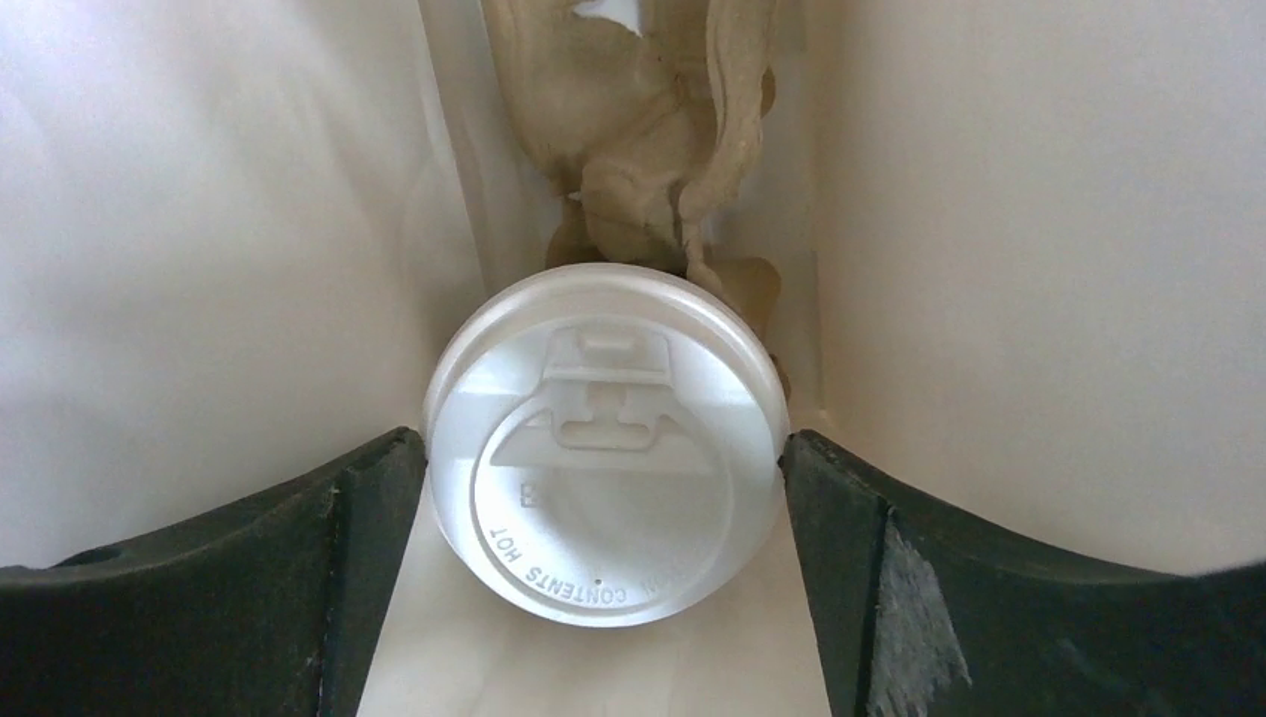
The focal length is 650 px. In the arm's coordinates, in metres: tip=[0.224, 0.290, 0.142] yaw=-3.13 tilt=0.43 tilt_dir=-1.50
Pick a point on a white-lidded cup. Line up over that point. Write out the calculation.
White-lidded cup: pixel (608, 424)
Going straight down, the gripper lands at: (600, 441)
Offset right in the picture ≈ 0.002 m
Offset up in the picture ≈ 0.006 m
Picture right, in the arm's axes = (cos(yaw), sin(yaw)) = (cos(-3.13), sin(-3.13)) = (-1.000, -0.012)
Picture up, in the arm's axes = (-sin(yaw), cos(yaw)) = (0.012, -1.000)
Move = offset right × picture right + offset up × picture up = 0.002 × (-1.000, -0.012) + 0.006 × (0.012, -1.000) = (-0.002, -0.006) m
Goal = tip + move = (0.224, 0.290) + (-0.002, -0.006) = (0.222, 0.284) m
Length of the move = √((-0.002)² + (-0.006)²) = 0.006 m
Already lined up (within 0.02 m)? 0.006 < 0.02, so yes
